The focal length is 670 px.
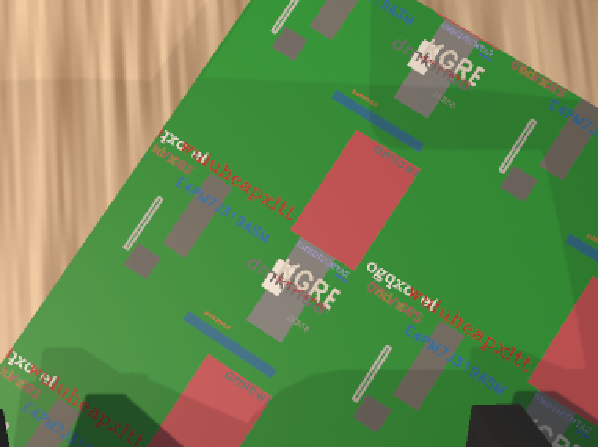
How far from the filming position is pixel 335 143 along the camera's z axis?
0.439 feet

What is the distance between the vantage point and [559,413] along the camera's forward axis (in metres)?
0.127

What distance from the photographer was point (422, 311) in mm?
129

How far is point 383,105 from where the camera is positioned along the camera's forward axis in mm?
136

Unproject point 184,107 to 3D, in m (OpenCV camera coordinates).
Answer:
(-0.023, -0.023, 0.133)

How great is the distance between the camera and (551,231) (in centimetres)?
13.4

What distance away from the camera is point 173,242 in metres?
0.128

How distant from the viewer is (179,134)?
13.2 centimetres

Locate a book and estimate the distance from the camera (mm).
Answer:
(363,336), 127 mm

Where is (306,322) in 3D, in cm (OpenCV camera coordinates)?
(0.1, 1.9, 12.7)

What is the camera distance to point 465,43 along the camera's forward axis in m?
0.139
